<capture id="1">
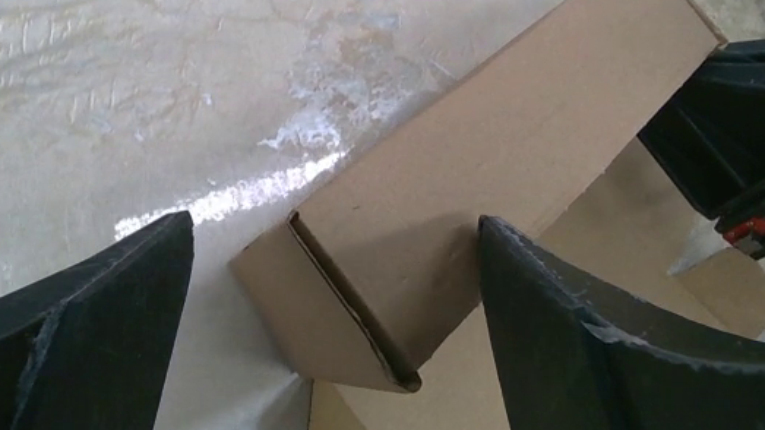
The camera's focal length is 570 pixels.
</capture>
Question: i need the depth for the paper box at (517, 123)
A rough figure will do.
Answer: 168 mm

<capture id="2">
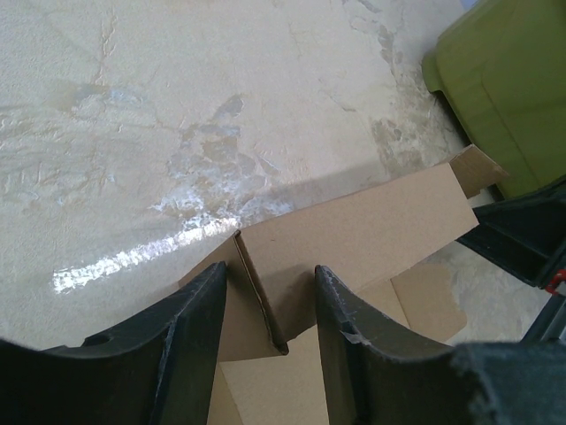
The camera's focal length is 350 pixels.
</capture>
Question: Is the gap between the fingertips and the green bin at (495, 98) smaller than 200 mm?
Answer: No

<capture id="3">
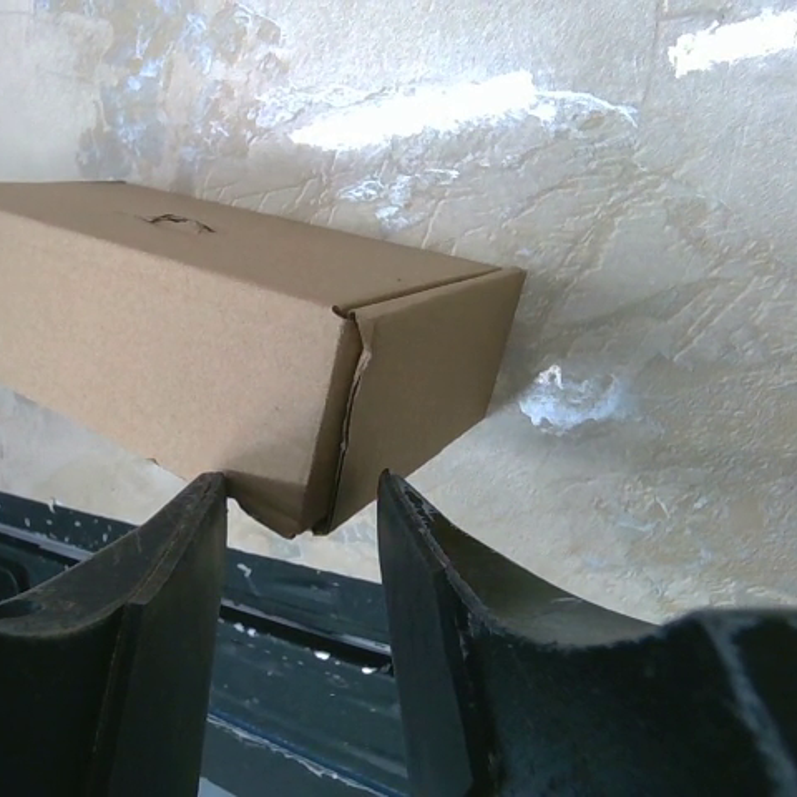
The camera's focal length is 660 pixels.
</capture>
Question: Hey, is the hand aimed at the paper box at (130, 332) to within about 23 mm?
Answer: No

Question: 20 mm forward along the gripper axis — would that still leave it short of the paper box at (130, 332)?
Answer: Yes

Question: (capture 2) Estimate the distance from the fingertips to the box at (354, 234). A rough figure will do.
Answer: 48 mm

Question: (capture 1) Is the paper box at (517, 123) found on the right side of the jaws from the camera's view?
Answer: Yes

